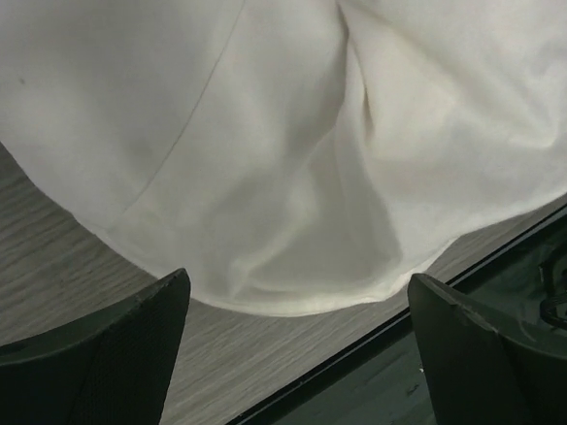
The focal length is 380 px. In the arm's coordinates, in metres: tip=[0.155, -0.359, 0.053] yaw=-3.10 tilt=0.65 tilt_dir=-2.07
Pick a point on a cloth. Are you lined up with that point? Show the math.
Cloth: at (295, 150)
Going straight down, the gripper lands at: (272, 247)
Offset right in the image ≈ 0.012 m
Offset up in the image ≈ 0.046 m
Image right, in the arm's axes = (cos(yaw), sin(yaw)) = (cos(-3.10), sin(-3.10)) = (-0.999, -0.042)
Image up, in the arm's axes = (-sin(yaw), cos(yaw)) = (0.042, -0.999)
Move = offset right × image right + offset up × image up = 0.012 × (-0.999, -0.042) + 0.046 × (0.042, -0.999) = (-0.010, -0.046) m
Goal = tip + move = (0.155, -0.359) + (-0.010, -0.046) = (0.145, -0.405) m
Length of the move = √((-0.010)² + (-0.046)²) = 0.047 m
Lined up (within 0.02 m)? 0.047 ≥ 0.02, so no
